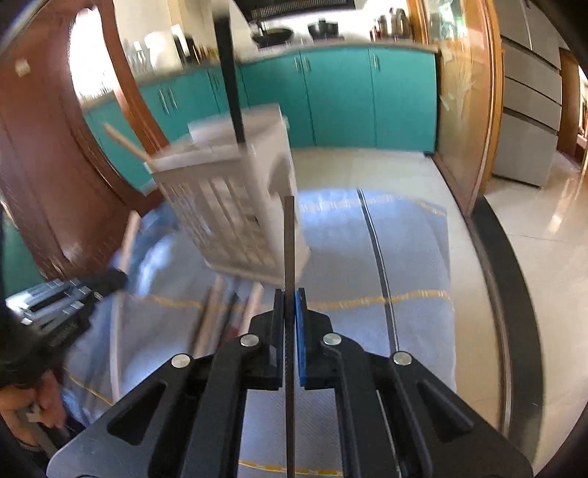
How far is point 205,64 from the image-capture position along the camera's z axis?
0.89 meters

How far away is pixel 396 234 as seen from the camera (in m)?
0.26

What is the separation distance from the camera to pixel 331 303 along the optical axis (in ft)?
0.72

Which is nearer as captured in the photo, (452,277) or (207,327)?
(207,327)

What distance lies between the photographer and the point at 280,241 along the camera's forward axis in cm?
21.0

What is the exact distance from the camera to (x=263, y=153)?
0.509 ft

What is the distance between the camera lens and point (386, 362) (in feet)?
0.21

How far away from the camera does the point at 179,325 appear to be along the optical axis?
0.23 meters

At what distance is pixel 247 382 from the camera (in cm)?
6.4

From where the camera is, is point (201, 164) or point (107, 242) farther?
point (107, 242)

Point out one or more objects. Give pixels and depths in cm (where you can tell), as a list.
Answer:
- basket (235, 205): 18.6 cm
- black chopstick (289, 243)
- blue cloth (368, 257): 25.0 cm

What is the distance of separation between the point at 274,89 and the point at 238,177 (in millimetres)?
1470

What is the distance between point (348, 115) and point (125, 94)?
1.36m

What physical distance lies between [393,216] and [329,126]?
1.32 meters

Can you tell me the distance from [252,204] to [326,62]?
1399 mm

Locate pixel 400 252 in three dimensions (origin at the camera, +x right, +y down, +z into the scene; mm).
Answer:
(127, 16, 242)

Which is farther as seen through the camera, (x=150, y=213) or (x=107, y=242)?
(x=150, y=213)

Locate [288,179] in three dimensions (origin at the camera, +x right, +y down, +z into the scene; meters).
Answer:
(-0.002, -0.054, 0.202)
